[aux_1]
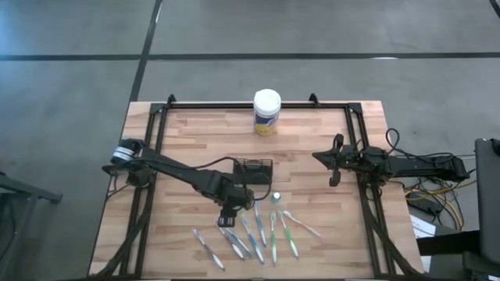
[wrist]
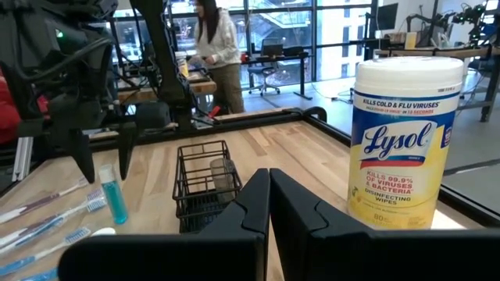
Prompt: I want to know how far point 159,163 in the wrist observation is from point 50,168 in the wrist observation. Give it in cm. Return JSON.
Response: {"result_cm": 26.9}

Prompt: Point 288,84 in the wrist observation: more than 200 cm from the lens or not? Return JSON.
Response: {"result": true}

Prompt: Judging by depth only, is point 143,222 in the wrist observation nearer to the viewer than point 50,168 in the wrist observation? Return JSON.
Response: {"result": true}

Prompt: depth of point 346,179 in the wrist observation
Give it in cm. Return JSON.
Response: {"result_cm": 45.6}

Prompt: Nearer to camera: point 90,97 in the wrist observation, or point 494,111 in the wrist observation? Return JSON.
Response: {"result": "point 90,97 in the wrist observation"}

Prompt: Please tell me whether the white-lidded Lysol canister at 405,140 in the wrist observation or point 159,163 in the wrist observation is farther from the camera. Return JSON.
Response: {"result": "point 159,163 in the wrist observation"}

